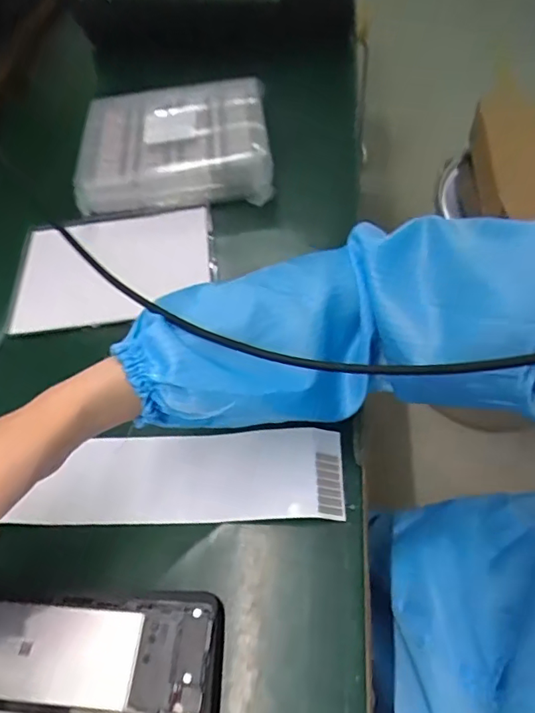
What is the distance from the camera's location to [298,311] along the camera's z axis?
34.1cm

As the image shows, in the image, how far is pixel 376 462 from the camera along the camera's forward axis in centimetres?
57.9

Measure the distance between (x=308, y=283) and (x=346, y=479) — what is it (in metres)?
0.158

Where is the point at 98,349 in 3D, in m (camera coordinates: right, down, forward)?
(-0.165, -0.007, 0.509)

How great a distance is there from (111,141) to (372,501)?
0.524 m

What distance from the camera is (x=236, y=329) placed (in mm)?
341

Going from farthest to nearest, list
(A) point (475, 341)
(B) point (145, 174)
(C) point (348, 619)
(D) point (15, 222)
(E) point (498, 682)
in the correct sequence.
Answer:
1. (D) point (15, 222)
2. (B) point (145, 174)
3. (E) point (498, 682)
4. (C) point (348, 619)
5. (A) point (475, 341)

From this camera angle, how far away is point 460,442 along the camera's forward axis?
21.58 inches

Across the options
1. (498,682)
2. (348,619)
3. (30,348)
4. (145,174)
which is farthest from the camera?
(145,174)

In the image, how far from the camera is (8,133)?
37.68 inches

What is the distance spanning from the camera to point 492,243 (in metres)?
0.304

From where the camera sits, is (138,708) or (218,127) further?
(218,127)

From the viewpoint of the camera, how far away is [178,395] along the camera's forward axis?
0.313m

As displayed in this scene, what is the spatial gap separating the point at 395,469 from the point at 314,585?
24.8 centimetres

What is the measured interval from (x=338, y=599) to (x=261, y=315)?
19.9 cm

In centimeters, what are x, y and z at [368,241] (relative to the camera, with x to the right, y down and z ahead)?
(6.6, -7.5, 34.2)

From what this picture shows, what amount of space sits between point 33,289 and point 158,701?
39.6 cm

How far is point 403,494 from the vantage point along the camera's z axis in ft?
1.955

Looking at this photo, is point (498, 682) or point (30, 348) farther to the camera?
point (30, 348)

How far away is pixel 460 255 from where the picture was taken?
1.022 ft

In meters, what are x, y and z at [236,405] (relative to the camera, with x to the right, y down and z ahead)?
(-0.019, 0.030, 0.323)

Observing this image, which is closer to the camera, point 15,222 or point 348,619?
point 348,619

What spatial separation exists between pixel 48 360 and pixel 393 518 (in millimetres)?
402
